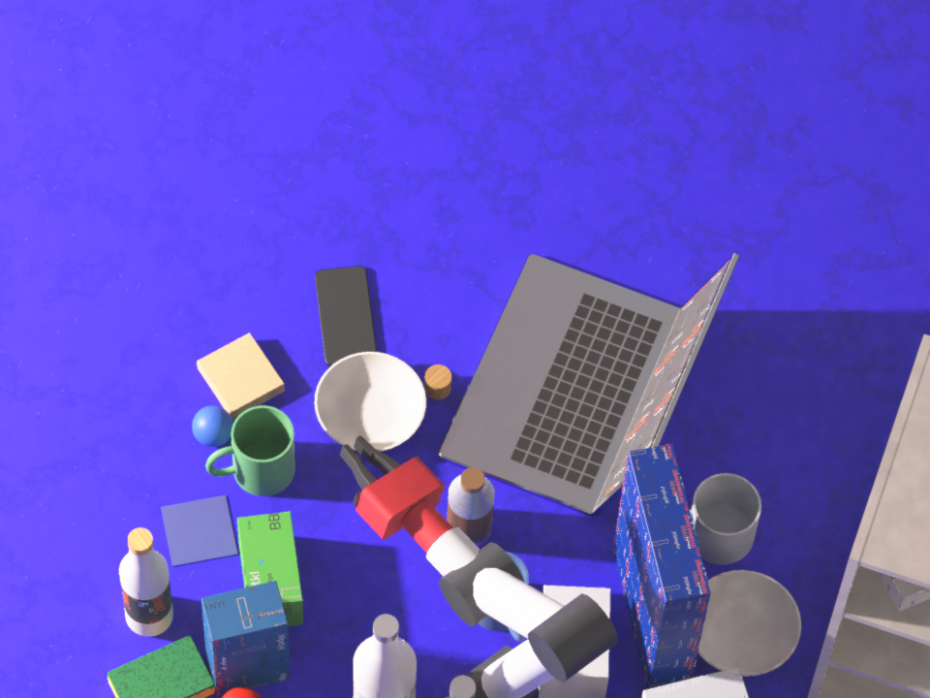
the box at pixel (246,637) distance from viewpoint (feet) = 15
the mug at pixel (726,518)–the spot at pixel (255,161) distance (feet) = 3
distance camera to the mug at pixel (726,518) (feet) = 15
